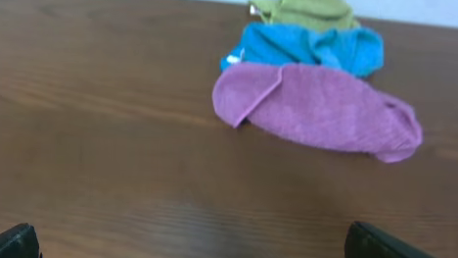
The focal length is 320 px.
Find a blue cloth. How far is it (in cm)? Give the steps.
Position in the image: (280, 44)
Opposite edges: (237, 46), (382, 53)
Size in pixels = √((382 − 237)² + (53 − 46)²) = 145 px
Real size ≈ 21.3 cm
Depth = focal length × real size / size in pixels = 320 × 21.3 / 145 = 47.0 cm
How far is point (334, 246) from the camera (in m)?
0.306
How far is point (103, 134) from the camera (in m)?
0.386
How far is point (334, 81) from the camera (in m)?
0.392
